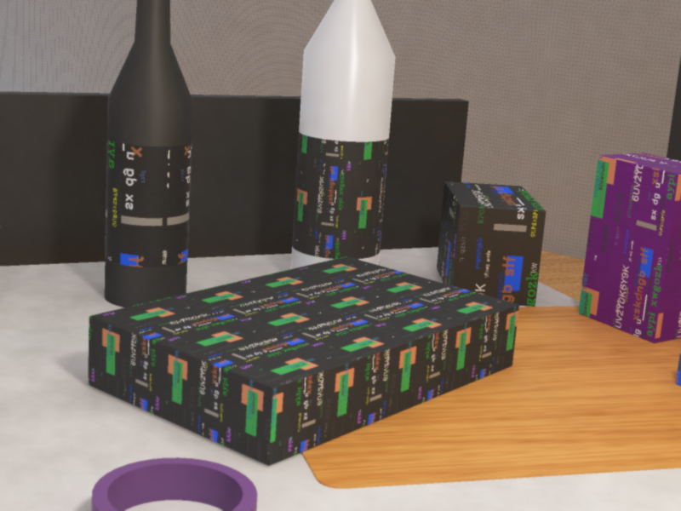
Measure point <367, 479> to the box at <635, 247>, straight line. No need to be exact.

0.44 metres.

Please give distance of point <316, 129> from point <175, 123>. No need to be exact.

0.14 metres.

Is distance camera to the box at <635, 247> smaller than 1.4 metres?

Yes.

